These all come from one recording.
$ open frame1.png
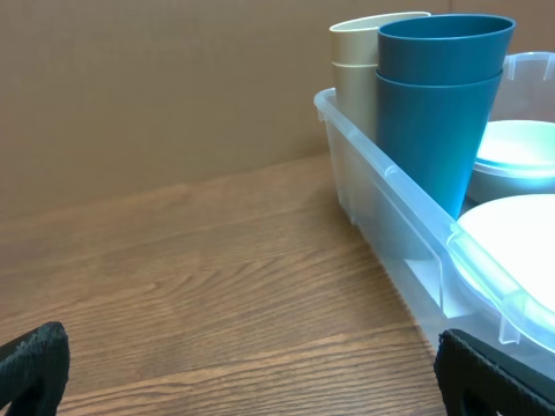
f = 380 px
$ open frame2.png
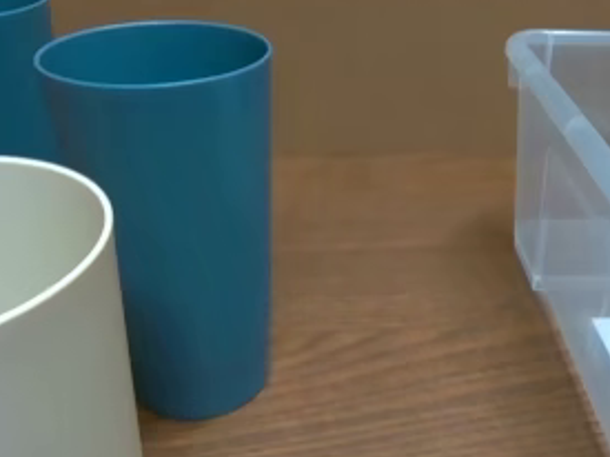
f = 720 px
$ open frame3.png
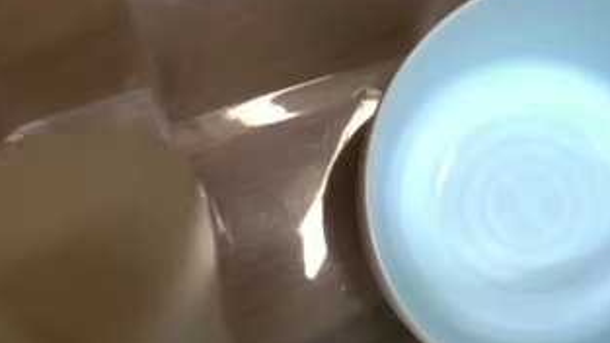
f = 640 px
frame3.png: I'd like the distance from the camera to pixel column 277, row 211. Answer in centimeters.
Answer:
24.2
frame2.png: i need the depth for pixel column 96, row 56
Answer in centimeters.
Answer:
32.3
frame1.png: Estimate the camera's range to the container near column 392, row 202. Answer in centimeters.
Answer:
25.2
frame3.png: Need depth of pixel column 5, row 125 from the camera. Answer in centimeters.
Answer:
22.2
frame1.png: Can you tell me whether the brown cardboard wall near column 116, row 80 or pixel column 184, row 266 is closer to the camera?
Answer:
pixel column 184, row 266
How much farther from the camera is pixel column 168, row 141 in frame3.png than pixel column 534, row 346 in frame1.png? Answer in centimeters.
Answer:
9.6
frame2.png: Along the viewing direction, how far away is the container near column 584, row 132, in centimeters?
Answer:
30.0
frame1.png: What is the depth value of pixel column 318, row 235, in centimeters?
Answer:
42.7
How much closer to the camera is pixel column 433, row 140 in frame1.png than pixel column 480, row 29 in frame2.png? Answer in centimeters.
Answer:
28.5
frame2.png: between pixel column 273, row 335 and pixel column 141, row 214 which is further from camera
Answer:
pixel column 273, row 335
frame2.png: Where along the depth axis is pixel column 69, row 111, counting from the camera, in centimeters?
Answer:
27.4
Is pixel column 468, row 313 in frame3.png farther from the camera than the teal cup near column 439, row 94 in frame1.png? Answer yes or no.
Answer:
No.
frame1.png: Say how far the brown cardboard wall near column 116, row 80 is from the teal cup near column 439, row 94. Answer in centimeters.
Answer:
43.8
